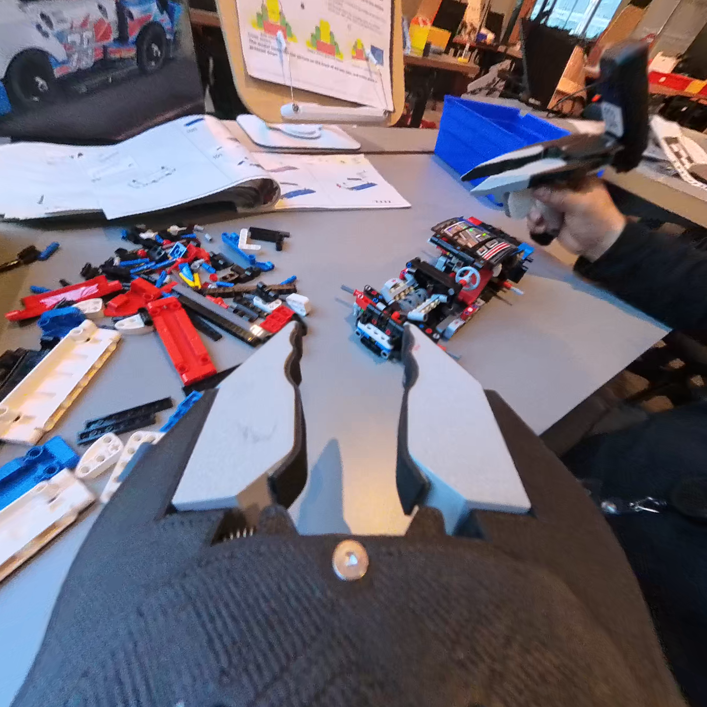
> Which is closer to the camera if you compare pixel (372, 257) and pixel (453, 412)?
Pixel (453, 412)
> Is pixel (427, 350) out past 7.5 inches from the camera? Return a boolean.
False
> How far does pixel (136, 59) lie from the point of view of this shot? Roughly is fine.
16 inches
> Less than 20 inches from the camera: is that where pixel (179, 306) is? Return a boolean.
True
> distance from camera to pixel (476, 6)? Roughly is fine.
162 inches
> Depth reading at pixel (665, 542)? Roughly is fine.
8 inches
